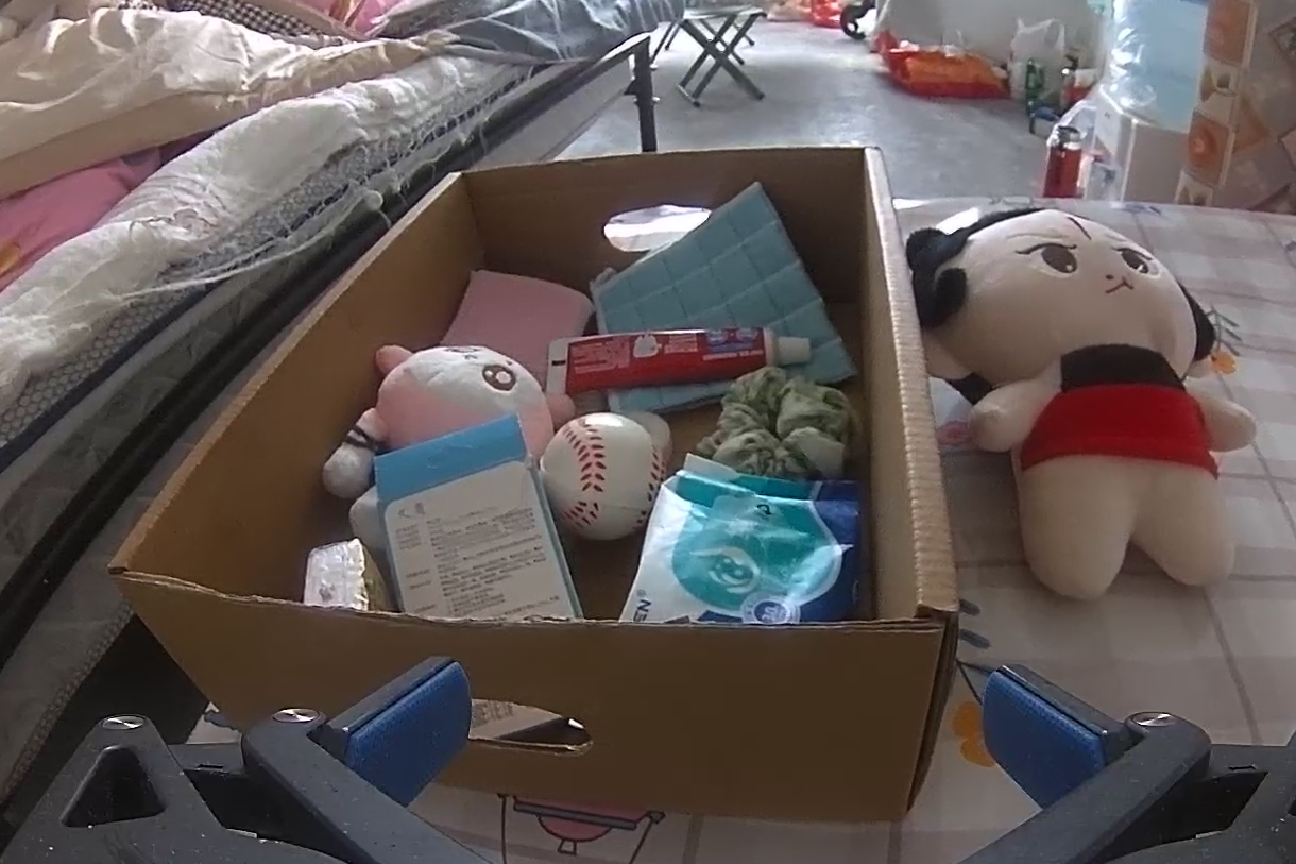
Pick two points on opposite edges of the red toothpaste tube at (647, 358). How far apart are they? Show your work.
Actual span ≈ 14.8 cm
Opposite edges: (547, 368), (809, 342)
Span in pixels = √((809 − 547)² + (368 − 342)²) = 263 px
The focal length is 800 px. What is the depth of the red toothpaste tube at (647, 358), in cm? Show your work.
Depth = focal length × actual span / span in pixels = 800 × 14.8 / 263 = 45.0 cm
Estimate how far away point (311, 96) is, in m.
0.62
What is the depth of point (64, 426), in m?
0.39
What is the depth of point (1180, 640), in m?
0.29
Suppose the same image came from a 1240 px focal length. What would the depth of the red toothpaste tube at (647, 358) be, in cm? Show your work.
Depth = focal length × actual span / span in pixels = 1240 × 14.8 / 263 = 69.8 cm
